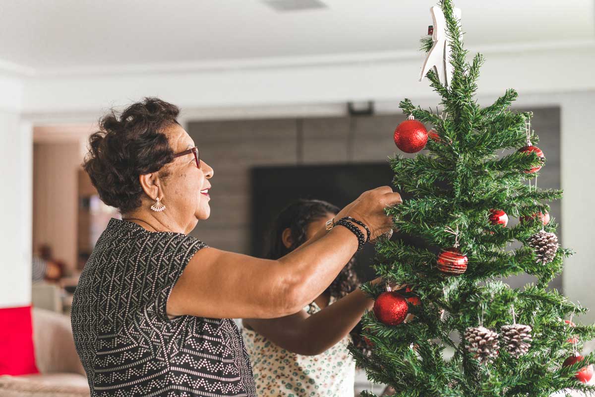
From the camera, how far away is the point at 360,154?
200 inches

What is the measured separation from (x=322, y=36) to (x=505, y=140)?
321 centimetres

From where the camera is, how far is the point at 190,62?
489cm

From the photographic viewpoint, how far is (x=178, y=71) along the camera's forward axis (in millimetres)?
5102

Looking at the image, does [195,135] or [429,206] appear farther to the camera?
[195,135]

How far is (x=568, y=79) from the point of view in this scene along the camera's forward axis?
4531mm

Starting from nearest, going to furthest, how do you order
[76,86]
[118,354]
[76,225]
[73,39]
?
[118,354], [73,39], [76,86], [76,225]

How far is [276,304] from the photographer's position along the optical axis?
1.01 metres

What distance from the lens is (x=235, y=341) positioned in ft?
3.91

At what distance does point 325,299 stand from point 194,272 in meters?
0.87

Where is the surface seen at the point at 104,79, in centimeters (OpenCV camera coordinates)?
(-173, -107, 529)

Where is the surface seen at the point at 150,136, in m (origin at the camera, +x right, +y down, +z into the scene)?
(-0.30, -0.13, 1.20)

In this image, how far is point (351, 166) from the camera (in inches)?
200

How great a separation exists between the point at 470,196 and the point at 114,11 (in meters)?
3.09

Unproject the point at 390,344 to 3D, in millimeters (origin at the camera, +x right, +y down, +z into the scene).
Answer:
(182, 283, 1146)

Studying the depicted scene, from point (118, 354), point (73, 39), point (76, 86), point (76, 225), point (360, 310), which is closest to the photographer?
point (118, 354)

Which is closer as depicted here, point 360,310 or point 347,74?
point 360,310

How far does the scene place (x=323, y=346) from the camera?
4.87 ft

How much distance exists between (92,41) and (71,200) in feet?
19.3

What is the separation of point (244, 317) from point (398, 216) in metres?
0.34

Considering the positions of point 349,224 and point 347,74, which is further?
point 347,74

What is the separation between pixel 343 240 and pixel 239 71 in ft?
13.7

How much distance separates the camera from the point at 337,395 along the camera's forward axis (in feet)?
5.40
